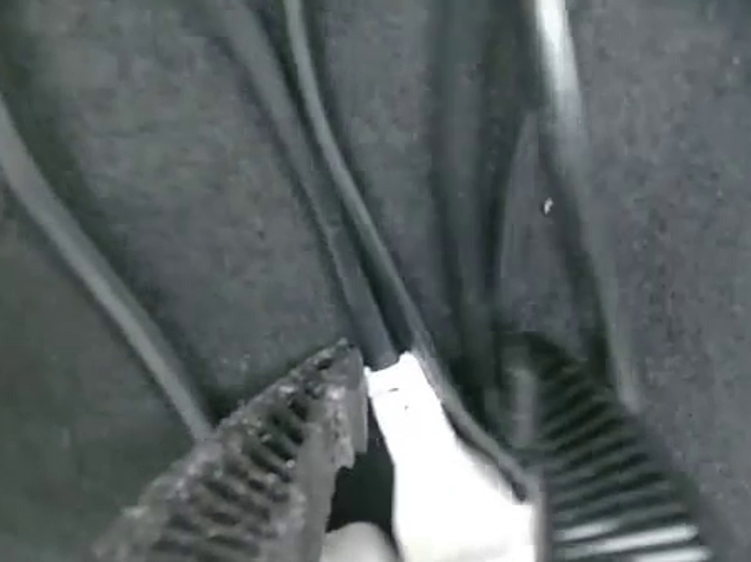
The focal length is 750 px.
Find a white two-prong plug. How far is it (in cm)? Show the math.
Pixel: (462, 529)
Endpoints: (394, 511), (506, 486)
Size in the image = sqrt((506 - 394)**2 + (511 - 486)**2) = 115 px
Real size ~ 1.9 cm
Distance from the camera = focal length * real size / size in the image = 750 * 1.9 / 115 = 12.4 cm
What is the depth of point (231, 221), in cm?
10.6
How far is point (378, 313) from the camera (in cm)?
11.8
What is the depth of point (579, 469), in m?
0.10
